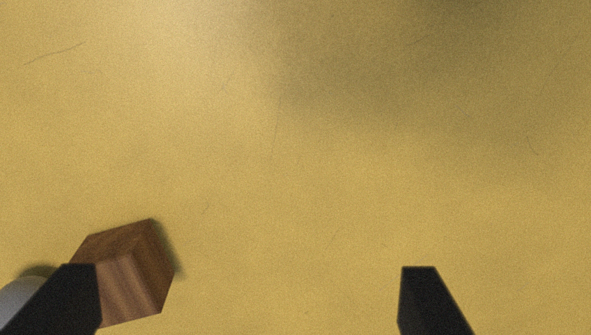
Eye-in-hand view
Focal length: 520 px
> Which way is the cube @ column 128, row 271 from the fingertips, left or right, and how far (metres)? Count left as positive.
0.080
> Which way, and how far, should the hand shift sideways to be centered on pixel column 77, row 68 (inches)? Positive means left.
4.2
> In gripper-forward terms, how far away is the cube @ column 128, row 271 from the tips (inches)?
6.1
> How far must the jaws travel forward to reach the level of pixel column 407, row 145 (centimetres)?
19.4
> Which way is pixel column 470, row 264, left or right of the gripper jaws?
right
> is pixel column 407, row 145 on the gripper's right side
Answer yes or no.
Yes.
